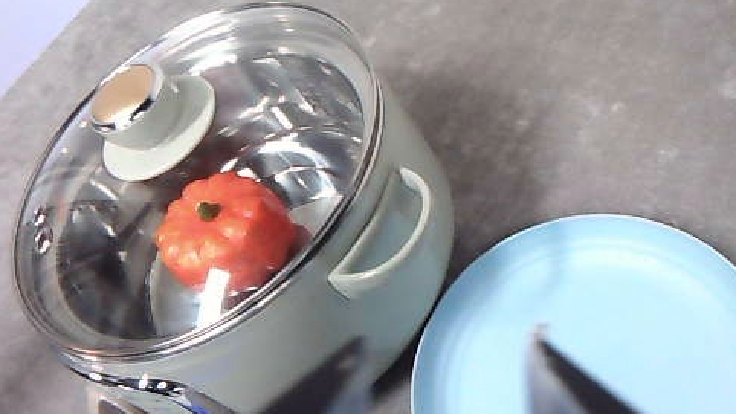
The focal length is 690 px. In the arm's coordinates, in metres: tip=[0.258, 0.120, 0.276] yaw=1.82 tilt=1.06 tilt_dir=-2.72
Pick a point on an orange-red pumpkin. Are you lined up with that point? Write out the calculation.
Orange-red pumpkin: pixel (228, 228)
Where the gripper would land if lowered straight down: below the picture
Gap right in the picture ≈ -0.180 m
Gap up in the picture ≈ 0.184 m
Picture right, in the arm's axes = (cos(yaw), sin(yaw)) = (cos(1.82), sin(1.82)) = (-0.247, 0.969)
Picture up, in the arm's axes = (-sin(yaw), cos(yaw)) = (-0.969, -0.247)
Move = gap right × picture right + gap up × picture up = -0.180 × (-0.247, 0.969) + 0.184 × (-0.969, -0.247) = (-0.134, -0.220) m
Goal = tip + move = (0.258, 0.120) + (-0.134, -0.220) = (0.124, -0.100) m
Length of the move = √((-0.134)² + (-0.220)²) = 0.258 m
Lined up (within 0.02 m)? 0.258 ≥ 0.02, so no
